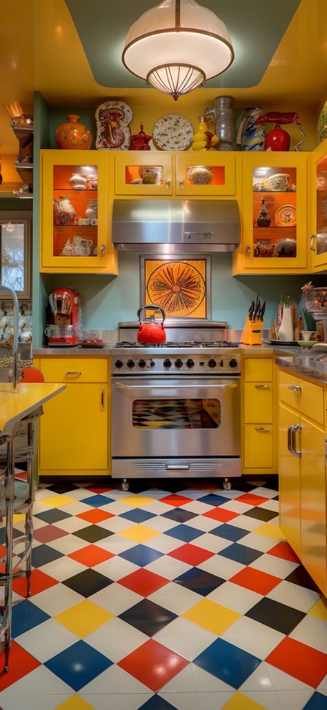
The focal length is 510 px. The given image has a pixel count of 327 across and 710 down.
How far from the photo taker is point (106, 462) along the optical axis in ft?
11.0

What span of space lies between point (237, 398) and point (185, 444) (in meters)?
0.45

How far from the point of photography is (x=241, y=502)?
308 centimetres

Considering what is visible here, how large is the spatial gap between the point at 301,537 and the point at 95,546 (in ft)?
3.20

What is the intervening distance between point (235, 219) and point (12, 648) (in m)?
2.83

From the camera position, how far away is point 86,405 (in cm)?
334

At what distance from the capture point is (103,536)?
2.54m

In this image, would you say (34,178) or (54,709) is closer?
(54,709)

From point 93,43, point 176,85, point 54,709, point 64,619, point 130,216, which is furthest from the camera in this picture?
point 130,216

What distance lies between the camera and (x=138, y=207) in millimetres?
3510

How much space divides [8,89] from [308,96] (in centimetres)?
213

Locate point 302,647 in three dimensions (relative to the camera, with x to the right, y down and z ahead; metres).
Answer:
(0.45, 0.95, 1.65)

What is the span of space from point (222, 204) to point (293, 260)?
0.64 m

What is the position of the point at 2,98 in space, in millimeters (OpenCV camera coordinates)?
(-1177, -1878, 3701)

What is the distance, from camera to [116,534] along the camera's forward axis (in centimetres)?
256

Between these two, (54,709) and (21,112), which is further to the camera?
(21,112)

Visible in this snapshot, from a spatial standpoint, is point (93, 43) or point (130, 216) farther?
point (130, 216)

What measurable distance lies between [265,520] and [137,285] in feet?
6.52

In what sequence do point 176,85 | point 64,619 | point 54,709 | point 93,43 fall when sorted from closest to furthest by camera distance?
point 54,709 → point 64,619 → point 176,85 → point 93,43

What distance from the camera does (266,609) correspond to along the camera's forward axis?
1.88 m

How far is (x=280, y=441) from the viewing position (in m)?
2.41

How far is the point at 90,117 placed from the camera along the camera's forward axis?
3.85 m

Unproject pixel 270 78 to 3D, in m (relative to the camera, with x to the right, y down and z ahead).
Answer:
(0.71, -1.84, 3.37)
